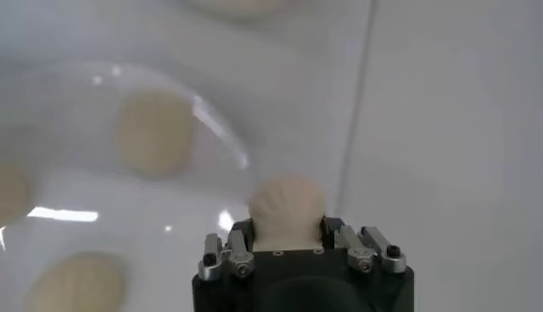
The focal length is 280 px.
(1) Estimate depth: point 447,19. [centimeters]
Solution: 55.9cm.
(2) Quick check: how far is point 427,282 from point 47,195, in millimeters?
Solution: 594mm.
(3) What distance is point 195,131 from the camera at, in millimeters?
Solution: 372mm.
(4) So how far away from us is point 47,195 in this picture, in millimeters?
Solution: 306mm.
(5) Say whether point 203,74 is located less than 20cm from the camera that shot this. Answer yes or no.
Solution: No.
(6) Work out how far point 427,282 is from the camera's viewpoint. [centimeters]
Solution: 50.9cm.
